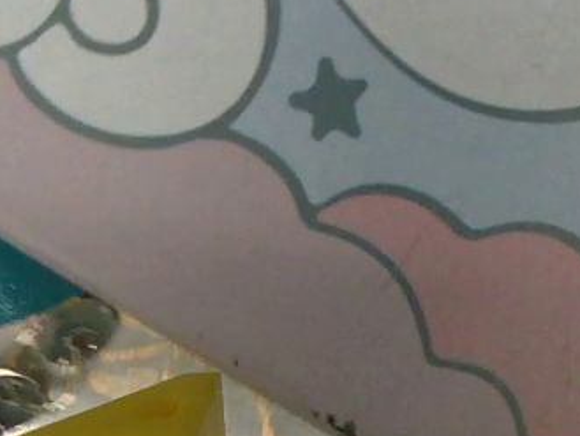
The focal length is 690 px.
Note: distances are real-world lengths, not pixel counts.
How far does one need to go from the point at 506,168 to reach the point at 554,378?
0.017 meters

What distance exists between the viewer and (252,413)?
0.133m

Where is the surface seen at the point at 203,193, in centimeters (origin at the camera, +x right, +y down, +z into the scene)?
(-0.6, -0.2, 5.2)

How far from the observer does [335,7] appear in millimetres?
49

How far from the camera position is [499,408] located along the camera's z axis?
5.5 cm

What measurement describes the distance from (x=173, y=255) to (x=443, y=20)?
2.6 cm

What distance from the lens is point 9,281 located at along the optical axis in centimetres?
11.4

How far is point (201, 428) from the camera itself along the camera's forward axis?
7.9 cm

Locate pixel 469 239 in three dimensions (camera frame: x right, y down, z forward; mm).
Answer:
(13, 1, 52)

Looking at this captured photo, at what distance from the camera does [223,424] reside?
0.095 meters

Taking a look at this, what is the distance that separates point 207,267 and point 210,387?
0.126 ft

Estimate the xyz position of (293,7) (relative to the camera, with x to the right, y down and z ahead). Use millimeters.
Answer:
(0, -15, 49)

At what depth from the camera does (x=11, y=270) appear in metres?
0.114

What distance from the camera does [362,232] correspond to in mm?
52

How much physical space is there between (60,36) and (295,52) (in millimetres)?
17

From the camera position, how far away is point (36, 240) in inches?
2.09

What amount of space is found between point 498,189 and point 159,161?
0.025 meters

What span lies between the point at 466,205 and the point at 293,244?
1.3 cm
